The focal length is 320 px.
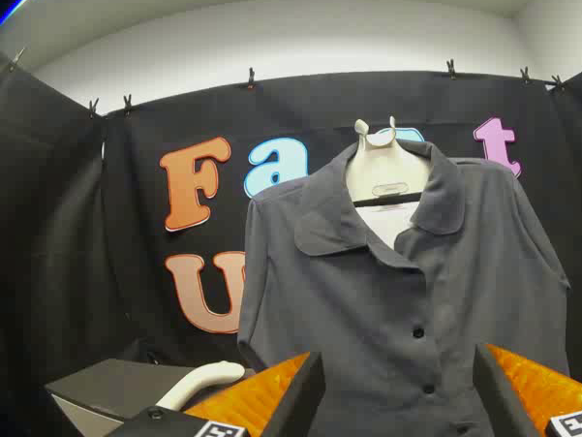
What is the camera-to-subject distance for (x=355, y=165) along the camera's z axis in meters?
0.450

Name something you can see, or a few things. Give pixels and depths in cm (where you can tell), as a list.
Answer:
- grey shirt (402, 299): 37.0 cm
- counter (102, 391)
- white mannequin form (387, 164): 43.7 cm

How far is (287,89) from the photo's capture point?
3.667 ft

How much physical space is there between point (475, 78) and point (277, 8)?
1.299 meters

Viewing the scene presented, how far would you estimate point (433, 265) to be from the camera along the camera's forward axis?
0.375 m

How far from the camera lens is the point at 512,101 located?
39.18 inches

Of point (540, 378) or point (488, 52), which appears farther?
point (488, 52)

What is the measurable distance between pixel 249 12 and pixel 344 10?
0.581 meters

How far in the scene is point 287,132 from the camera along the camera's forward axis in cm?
109.4

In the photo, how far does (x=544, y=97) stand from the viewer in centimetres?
97.4

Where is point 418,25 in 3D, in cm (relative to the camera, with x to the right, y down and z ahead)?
(65.8, -138.3, 149.6)

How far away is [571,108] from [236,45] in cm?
172.2

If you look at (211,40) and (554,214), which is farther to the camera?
(211,40)

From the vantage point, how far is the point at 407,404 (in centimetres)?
33.7

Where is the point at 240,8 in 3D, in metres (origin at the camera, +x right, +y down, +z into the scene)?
(-0.460, -1.459, 1.545)

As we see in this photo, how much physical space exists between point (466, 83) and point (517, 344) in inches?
46.13

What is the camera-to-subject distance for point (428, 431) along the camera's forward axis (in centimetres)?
31.4
